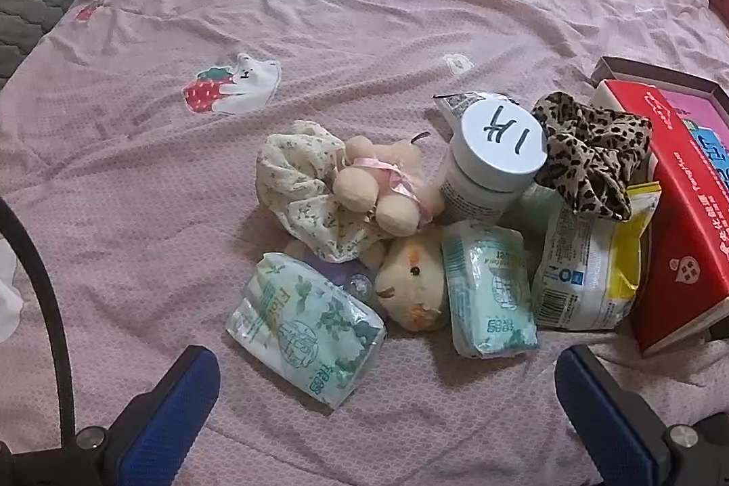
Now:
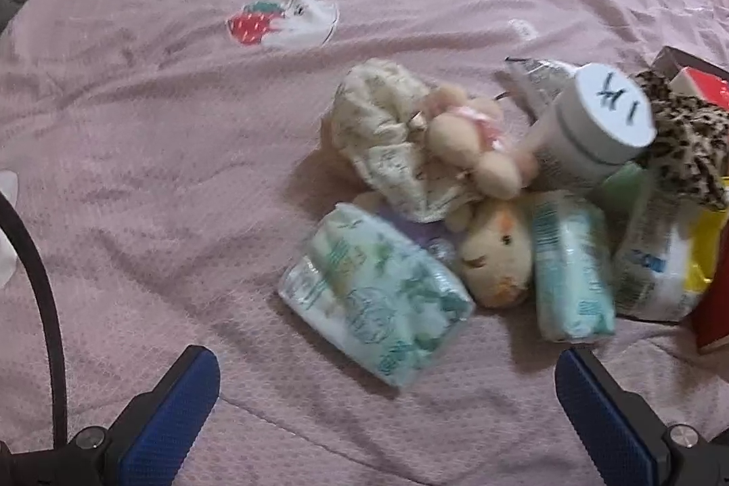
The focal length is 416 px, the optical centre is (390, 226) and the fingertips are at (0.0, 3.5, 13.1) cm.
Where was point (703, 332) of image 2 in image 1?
[643, 337]
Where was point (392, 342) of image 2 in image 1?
[317, 365]
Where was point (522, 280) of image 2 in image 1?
[435, 305]
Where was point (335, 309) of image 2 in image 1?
[270, 341]
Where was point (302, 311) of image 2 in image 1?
[246, 344]
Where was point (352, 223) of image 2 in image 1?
[277, 269]
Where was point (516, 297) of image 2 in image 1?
[434, 320]
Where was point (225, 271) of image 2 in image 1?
[187, 314]
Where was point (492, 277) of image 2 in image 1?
[404, 304]
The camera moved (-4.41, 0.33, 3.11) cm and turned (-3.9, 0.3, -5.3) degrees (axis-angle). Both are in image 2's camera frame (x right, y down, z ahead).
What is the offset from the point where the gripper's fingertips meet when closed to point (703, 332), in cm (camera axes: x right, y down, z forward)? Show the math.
In image 1: (643, 337)
Lens distortion: too large to triangulate
Estimated depth ~ 20.9 cm
Right of the camera ~ 20.6 cm
Down from the camera ~ 7.0 cm
Offset = (right, down, depth) - fingertips = (20.6, 7.0, 20.9) - (0.0, 3.5, 13.1) = (20.6, 3.5, 7.8) cm
Between the fingers? no
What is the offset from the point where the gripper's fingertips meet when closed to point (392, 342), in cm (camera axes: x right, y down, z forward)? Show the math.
In image 1: (317, 365)
Lens distortion: small
Corrected for the turn = (317, 365) rotated by (3.9, -0.3, 5.3) degrees = (305, 327)
Disparity in x = 305 - 392 = -87 px
Pixels from centre = 305 - 390 = -85 px
Depth = (focal length * move right - pixels from centre * move ahead) / disparity = (416 * (-4.41) - (-85) * 3.11) / (-87) = (-1834.56 - (-264.35)) / (-87) = -1570.21 / (-87) = 18.0 cm
Right of the camera ~ 0.1 cm
Down from the camera ~ 5.2 cm
Offset = (right, down, depth) - fingertips = (0.1, 5.2, 18.0) - (0.0, 3.5, 13.1) = (0.1, 1.7, 4.9) cm
Between the fingers? no
